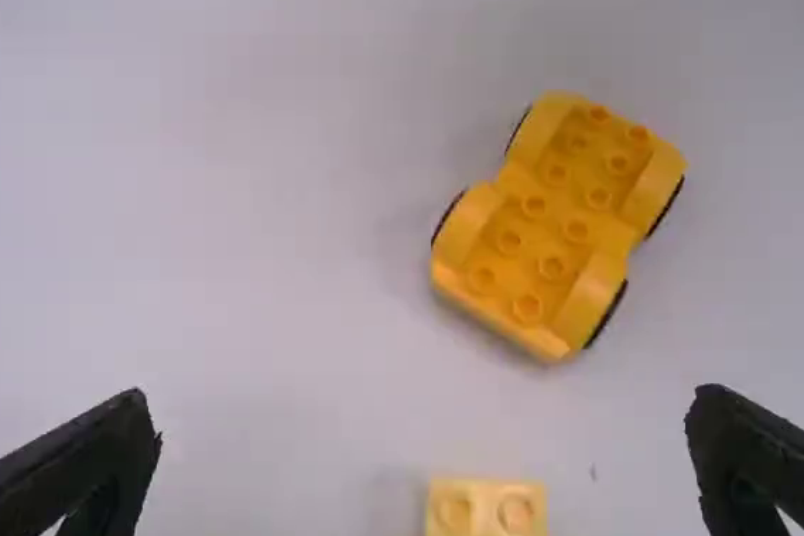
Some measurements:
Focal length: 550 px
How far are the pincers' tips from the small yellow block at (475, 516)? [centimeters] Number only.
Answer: 6.8
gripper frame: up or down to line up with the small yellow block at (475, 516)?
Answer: down
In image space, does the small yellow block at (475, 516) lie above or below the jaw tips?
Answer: below
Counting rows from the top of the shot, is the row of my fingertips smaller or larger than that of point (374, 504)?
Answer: smaller
